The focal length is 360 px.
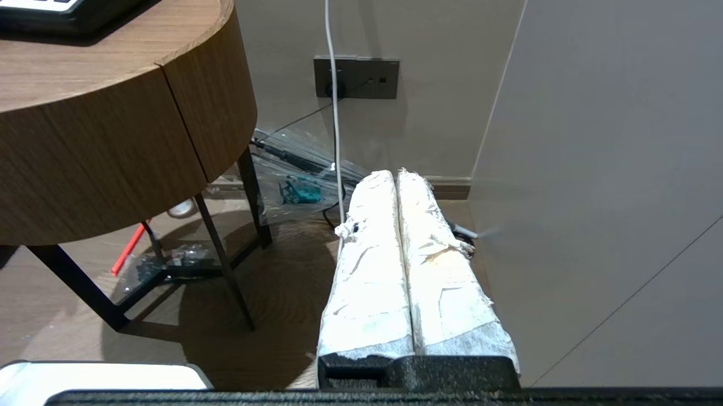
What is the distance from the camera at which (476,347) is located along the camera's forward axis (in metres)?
0.068

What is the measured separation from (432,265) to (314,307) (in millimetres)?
757

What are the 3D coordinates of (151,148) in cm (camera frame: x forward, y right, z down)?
(34.8, -20.4, -5.5)

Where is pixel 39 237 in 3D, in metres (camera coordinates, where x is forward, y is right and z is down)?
(0.348, -0.315, 0.032)

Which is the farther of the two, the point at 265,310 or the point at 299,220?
the point at 299,220

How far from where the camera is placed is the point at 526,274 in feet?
2.020

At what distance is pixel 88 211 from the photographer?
34.8 cm

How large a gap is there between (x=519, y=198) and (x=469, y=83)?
26.6cm

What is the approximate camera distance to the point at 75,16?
0.342m

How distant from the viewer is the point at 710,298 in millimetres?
282

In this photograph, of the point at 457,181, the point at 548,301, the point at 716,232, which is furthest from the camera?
the point at 457,181

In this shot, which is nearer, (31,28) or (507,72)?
(31,28)

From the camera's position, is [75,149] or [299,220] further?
[299,220]

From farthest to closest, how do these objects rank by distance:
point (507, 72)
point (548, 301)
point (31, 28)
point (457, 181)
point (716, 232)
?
point (457, 181) > point (507, 72) > point (548, 301) > point (31, 28) > point (716, 232)

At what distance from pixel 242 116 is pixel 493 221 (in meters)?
0.567

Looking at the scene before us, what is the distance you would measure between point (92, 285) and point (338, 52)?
630 millimetres

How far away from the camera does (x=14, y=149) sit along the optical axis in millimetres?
281

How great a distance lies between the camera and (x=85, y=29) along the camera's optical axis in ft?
1.155

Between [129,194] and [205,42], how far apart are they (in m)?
0.170

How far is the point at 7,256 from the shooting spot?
0.871 m

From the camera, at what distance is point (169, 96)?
1.104 ft

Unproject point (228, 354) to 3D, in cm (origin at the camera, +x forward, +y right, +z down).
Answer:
(72.5, -27.0, 30.4)

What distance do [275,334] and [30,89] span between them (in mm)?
601
